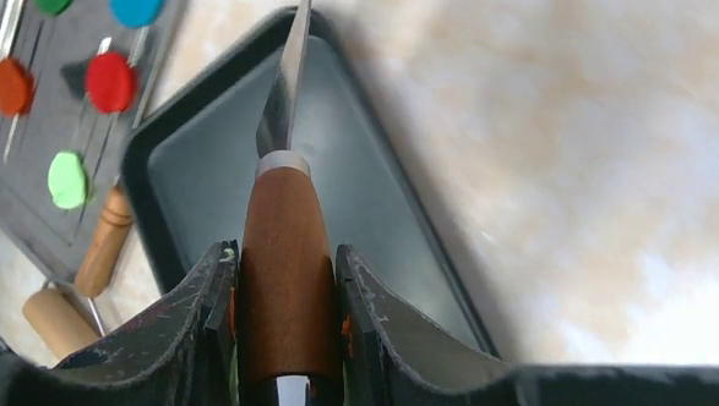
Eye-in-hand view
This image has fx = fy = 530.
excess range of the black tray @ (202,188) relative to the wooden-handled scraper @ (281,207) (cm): 30.4
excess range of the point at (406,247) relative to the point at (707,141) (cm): 7.4
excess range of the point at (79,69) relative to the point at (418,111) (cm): 14.4
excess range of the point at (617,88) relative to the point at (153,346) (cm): 23.4
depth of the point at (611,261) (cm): 31.8
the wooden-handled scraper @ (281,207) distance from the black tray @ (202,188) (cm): 32.5
